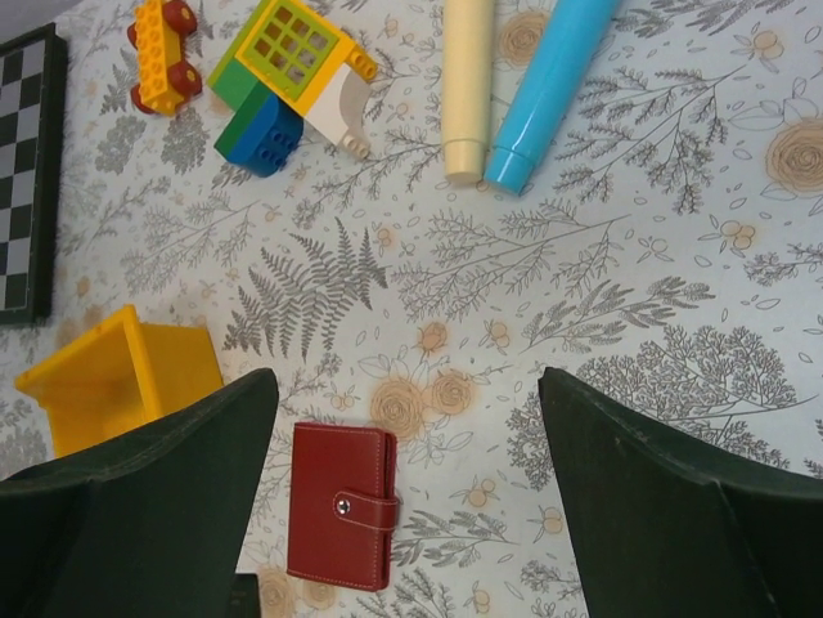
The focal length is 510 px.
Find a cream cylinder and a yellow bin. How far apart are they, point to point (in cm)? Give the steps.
Cream cylinder: at (470, 166), depth ≈ 31.7 cm
Yellow bin: at (149, 385), depth ≈ 33.7 cm
Gap in the image plane ≈ 25.5 cm
Depth gap = 33.7 − 31.7 = 2.0 cm
Total distance = √(gap in the image plane² + depth gap²) = √(25.5² + 2.0²) = 25.6 cm
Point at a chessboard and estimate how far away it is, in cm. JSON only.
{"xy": [32, 58], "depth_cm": 53.2}
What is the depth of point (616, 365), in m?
0.294
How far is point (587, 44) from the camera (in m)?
0.294
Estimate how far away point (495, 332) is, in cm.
32.5
